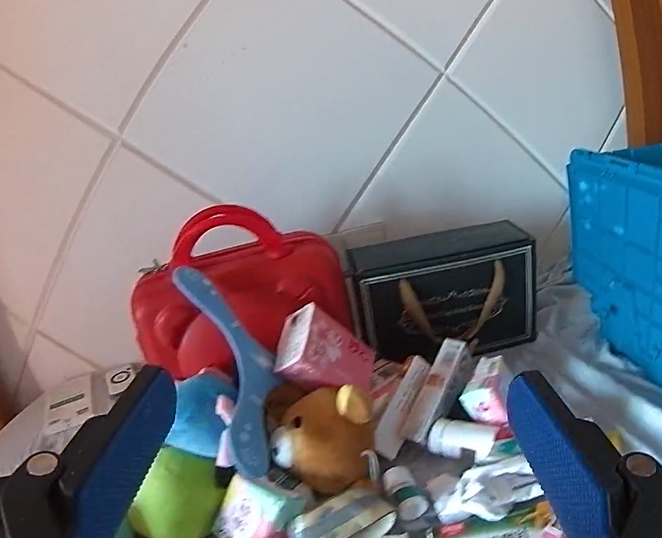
what depth is point (398, 183) at
Tell me briefly.
Answer:
Along the camera's viewing axis, point (398, 183) is 31.0 inches out.
what depth is point (471, 186) at
Tell me briefly.
Answer:
Along the camera's viewing axis, point (471, 186) is 32.2 inches out.
what depth is point (567, 247) at
Tell me briefly.
Answer:
Along the camera's viewing axis, point (567, 247) is 35.6 inches out.
what depth is point (589, 428) at
Tell me briefly.
Answer:
Along the camera's viewing axis, point (589, 428) is 3.1 inches out.
what depth is point (81, 258) at
Tell me briefly.
Answer:
Along the camera's viewing axis, point (81, 258) is 28.3 inches out.
what depth is point (333, 266) at
Tell me briefly.
Answer:
Along the camera's viewing axis, point (333, 266) is 22.5 inches out.
